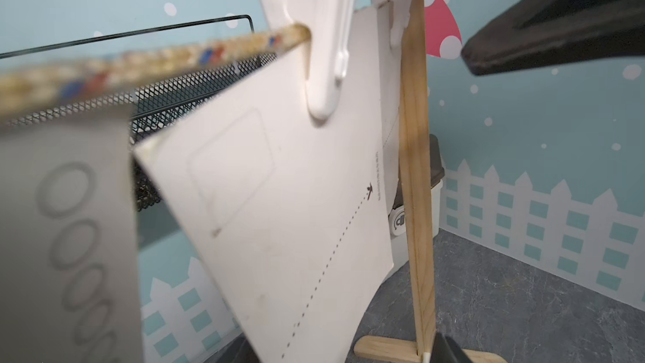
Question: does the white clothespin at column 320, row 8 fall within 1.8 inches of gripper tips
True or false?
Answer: False

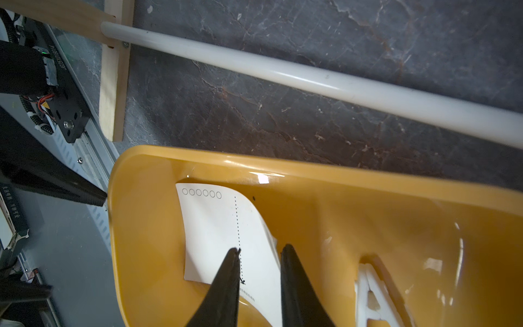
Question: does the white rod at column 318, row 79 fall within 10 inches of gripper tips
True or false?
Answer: True

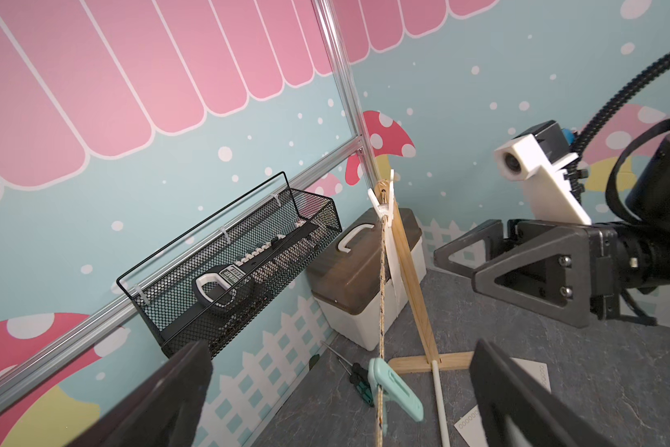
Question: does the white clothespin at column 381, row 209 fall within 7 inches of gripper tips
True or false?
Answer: False

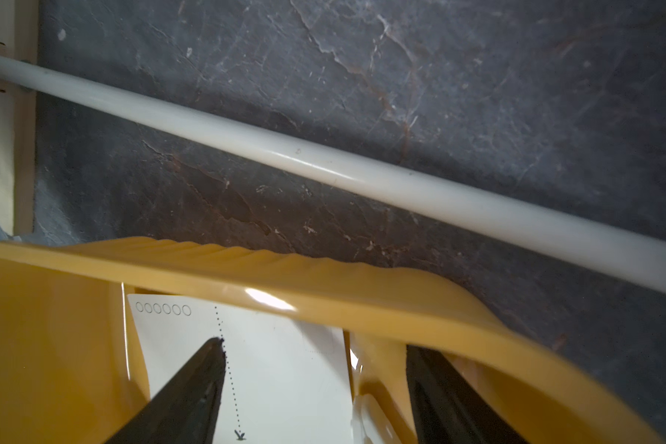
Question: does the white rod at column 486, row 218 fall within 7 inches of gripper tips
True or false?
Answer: True

